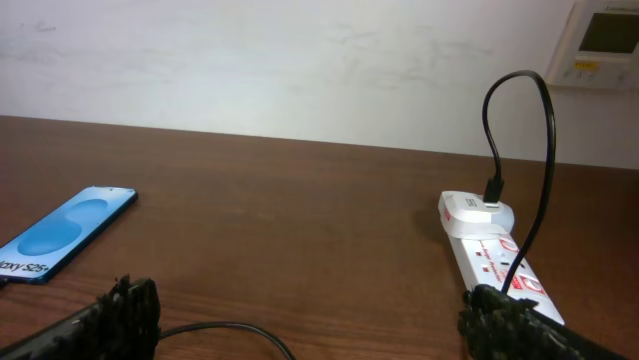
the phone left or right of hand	Left
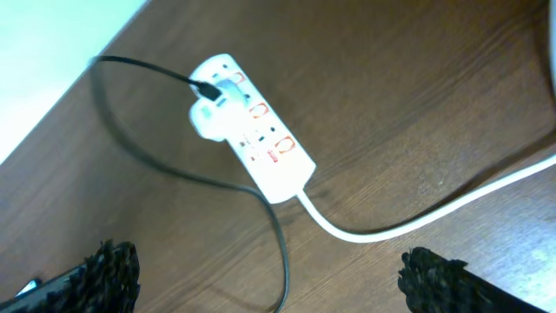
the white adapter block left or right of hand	Left
